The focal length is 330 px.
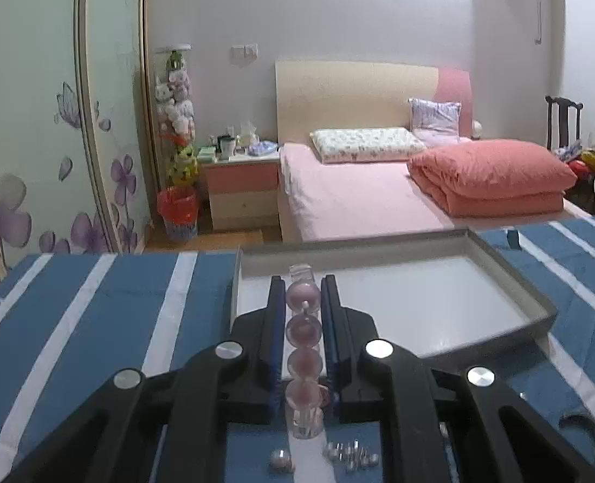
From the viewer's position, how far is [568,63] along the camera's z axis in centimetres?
189.5

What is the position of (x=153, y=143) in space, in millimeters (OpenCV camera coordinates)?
(-973, -634, 2015)

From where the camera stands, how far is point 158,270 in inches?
16.47

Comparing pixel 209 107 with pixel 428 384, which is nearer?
pixel 428 384

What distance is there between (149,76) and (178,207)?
35.49 inches

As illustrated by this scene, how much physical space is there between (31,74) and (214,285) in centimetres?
107.0

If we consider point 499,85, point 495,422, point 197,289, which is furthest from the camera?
point 499,85

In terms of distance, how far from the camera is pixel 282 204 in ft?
5.891

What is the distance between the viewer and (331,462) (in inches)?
7.90

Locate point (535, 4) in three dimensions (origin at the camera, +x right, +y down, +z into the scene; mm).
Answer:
(2132, -2028, 1794)

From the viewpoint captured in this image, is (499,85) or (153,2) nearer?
(153,2)

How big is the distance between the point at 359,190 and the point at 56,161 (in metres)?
1.288

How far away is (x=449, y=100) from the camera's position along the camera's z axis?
2084 millimetres

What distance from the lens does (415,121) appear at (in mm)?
2053

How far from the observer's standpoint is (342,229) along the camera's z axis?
1163 mm

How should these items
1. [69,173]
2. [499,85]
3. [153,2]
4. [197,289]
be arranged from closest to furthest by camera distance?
1. [197,289]
2. [69,173]
3. [153,2]
4. [499,85]

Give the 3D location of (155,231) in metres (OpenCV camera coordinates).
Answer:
(-0.938, -0.050, 2.063)

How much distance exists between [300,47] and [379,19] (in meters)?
0.602

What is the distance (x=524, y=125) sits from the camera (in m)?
2.312

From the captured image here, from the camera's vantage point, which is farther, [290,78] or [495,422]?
[290,78]

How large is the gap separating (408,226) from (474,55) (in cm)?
186.3

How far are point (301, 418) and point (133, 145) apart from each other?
1.999 meters

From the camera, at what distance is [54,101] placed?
930 mm
